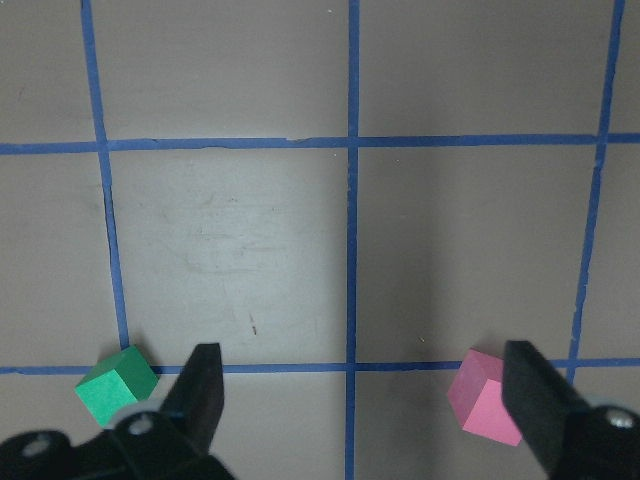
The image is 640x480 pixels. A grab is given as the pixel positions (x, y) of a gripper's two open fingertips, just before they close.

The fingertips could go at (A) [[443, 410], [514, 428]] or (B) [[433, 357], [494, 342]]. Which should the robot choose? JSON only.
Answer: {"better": "A", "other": "misses"}

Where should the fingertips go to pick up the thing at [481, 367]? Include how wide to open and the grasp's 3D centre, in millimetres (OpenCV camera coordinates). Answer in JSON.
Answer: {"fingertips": [[446, 418], [501, 388]], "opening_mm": 64, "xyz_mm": [150, 170, 481]}

